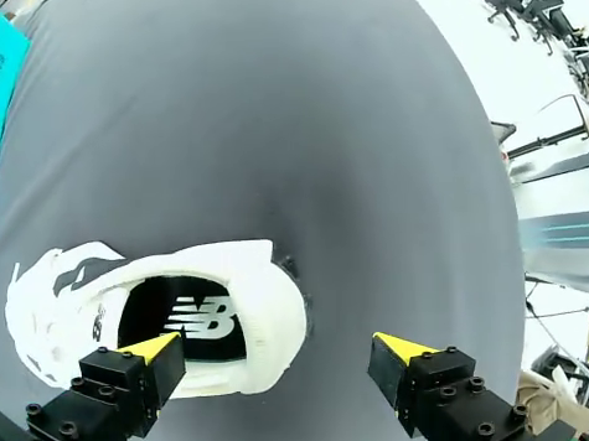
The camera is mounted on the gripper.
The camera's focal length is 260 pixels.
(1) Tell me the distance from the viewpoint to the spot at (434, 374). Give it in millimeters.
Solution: 61
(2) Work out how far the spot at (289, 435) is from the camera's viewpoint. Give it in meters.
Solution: 0.188
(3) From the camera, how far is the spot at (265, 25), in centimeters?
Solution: 22.9
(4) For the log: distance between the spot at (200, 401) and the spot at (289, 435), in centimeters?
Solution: 9.2
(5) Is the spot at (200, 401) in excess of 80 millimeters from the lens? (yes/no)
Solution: Yes.
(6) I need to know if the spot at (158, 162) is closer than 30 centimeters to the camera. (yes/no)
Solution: Yes.
